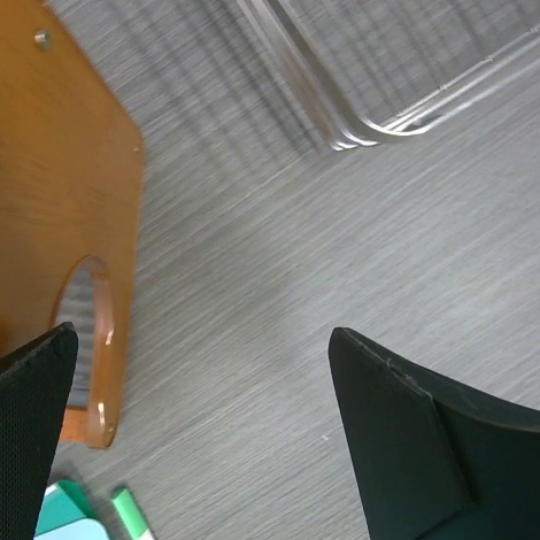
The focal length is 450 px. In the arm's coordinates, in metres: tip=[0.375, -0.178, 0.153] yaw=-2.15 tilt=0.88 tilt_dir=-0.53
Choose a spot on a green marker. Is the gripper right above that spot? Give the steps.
Green marker: pixel (122, 499)
Spot straight below the gripper: (221, 307)
Gap right in the image ≈ -0.064 m
Gap up in the image ≈ -0.122 m
Image right, in the arm's axes = (cos(yaw), sin(yaw)) = (cos(-2.15), sin(-2.15)) = (-0.547, -0.837)
Image up, in the arm's axes = (-sin(yaw), cos(yaw)) = (0.837, -0.547)
Move = gap right × image right + gap up × image up = -0.064 × (-0.547, -0.837) + (-0.122) × (0.837, -0.547) = (-0.067, 0.120) m
New position = tip + move = (0.375, -0.178) + (-0.067, 0.120) = (0.308, -0.058) m
Distance to move = √((-0.067)² + 0.120²) = 0.137 m
Lined up (within 0.02 m)? 0.137 ≥ 0.02, so no
